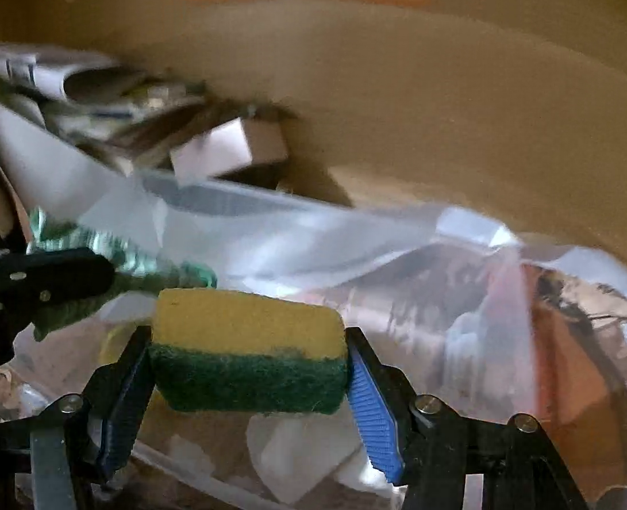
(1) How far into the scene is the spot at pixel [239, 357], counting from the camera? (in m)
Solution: 0.100m
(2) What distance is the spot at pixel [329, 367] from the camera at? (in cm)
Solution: 10.3cm
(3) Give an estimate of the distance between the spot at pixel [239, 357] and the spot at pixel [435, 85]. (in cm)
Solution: 23.0cm
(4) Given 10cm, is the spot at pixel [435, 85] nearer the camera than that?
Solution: no
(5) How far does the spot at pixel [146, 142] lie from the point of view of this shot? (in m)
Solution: 0.234m
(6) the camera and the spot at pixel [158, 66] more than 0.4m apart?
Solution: no
